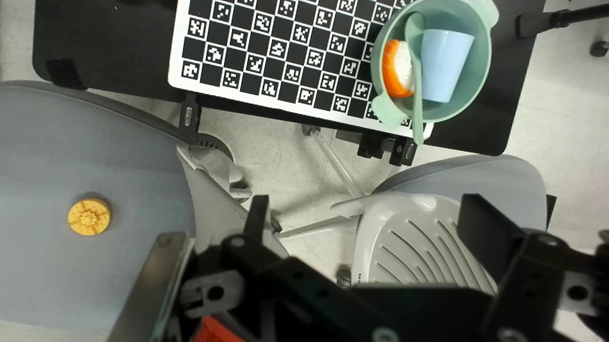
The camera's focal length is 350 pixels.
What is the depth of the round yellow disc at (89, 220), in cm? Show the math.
Physical size ≈ 7.3 cm
Endpoints: (89, 198), (89, 235)
Apparent size = 235 − 198 = 37 px
Distance = focal length × physical size / apparent size = 350 × 7.3 / 37 = 69.1 cm
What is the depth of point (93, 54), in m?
0.43
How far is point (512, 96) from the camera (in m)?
0.52
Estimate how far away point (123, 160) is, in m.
0.69
